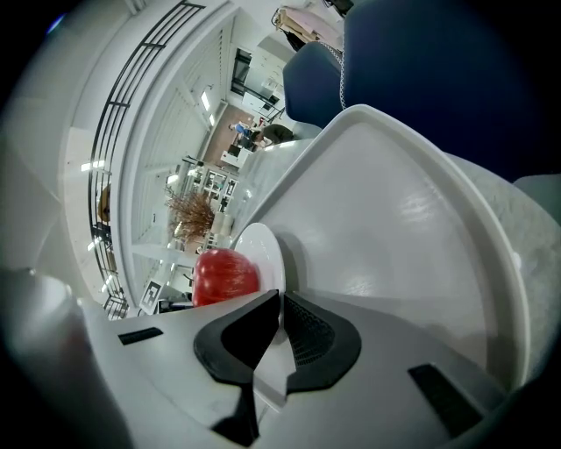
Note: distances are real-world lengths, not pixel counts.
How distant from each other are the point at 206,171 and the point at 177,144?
2.532m

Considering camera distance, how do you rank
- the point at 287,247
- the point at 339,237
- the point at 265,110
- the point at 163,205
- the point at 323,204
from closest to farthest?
1. the point at 339,237
2. the point at 323,204
3. the point at 287,247
4. the point at 163,205
5. the point at 265,110

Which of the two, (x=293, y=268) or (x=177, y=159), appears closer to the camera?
(x=293, y=268)

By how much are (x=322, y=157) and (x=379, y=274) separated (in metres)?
0.126

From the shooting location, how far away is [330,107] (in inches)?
13.60

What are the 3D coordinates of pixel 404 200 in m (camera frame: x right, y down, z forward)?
(0.076, -0.017, 0.064)

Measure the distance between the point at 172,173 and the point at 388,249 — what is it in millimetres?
4849

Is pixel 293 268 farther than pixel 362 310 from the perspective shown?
Yes

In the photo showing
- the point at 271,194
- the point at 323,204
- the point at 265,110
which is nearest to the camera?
the point at 323,204

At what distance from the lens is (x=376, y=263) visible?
73 millimetres

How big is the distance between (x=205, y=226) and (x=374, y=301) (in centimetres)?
55.1

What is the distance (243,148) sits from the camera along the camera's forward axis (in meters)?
4.242

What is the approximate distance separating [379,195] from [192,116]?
17.016 feet

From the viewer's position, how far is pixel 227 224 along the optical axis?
1.665ft

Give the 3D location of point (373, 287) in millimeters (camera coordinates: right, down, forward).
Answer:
(59, 38, 70)

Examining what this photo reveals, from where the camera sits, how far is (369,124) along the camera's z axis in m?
0.087

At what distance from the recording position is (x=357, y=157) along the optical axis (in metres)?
0.098

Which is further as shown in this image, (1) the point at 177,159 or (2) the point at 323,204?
(1) the point at 177,159

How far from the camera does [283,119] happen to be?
3.700 m

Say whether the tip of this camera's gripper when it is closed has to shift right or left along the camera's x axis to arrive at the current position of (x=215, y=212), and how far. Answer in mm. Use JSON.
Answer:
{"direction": "left", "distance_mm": 263}

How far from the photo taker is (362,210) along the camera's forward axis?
0.291 ft

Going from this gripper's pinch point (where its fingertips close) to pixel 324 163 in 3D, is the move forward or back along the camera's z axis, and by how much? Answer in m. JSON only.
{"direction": "forward", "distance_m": 0.024}

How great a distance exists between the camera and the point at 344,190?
10.6 centimetres

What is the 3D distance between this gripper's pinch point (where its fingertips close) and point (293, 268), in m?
0.036

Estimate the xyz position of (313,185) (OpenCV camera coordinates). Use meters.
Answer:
(0.035, -0.046, 0.139)

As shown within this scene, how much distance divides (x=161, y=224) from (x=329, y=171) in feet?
9.642

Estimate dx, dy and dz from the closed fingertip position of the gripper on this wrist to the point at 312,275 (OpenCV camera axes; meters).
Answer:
(0.035, -0.009, 0.010)
